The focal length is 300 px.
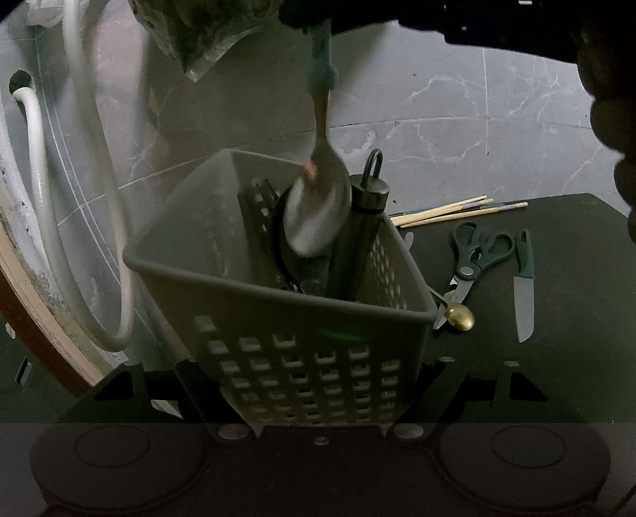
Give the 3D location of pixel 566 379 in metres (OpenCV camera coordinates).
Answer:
(0.192, 0.083, 0.162)

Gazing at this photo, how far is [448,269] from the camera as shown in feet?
0.974

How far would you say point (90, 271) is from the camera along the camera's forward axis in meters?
0.333

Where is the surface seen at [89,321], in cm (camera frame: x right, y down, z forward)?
(-20.5, 4.2, 20.4)

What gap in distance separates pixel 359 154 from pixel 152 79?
0.270m

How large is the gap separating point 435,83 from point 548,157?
0.254 m

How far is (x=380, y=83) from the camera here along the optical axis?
294 mm

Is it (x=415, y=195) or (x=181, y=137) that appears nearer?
(x=181, y=137)

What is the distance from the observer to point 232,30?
16.8cm

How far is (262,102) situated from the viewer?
0.942ft

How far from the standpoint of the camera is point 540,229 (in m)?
0.330

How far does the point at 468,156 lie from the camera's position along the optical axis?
0.358m

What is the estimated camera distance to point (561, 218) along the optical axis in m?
0.344

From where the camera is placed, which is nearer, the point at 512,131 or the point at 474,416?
the point at 474,416

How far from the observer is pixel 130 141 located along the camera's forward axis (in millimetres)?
286

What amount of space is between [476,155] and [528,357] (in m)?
0.293

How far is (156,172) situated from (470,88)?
41.9 centimetres

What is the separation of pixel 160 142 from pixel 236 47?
14.3 centimetres

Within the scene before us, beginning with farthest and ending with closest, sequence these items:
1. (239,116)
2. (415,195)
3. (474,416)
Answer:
(415,195) → (239,116) → (474,416)

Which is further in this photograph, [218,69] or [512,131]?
[512,131]

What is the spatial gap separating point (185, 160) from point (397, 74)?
0.893 feet

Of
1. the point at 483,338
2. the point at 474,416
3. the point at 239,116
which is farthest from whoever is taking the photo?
the point at 239,116

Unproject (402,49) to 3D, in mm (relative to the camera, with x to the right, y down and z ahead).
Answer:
(97, -265, 269)
